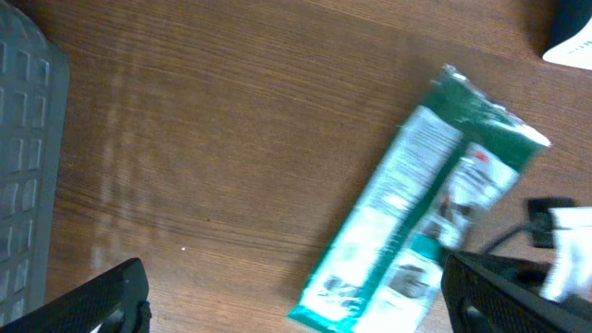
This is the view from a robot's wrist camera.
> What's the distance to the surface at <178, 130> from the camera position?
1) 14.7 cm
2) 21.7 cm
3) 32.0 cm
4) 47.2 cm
3
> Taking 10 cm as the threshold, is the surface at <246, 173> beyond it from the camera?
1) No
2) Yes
2
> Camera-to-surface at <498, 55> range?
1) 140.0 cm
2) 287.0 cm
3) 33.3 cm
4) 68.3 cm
3
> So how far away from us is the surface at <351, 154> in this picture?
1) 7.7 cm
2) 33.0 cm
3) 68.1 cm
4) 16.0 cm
2
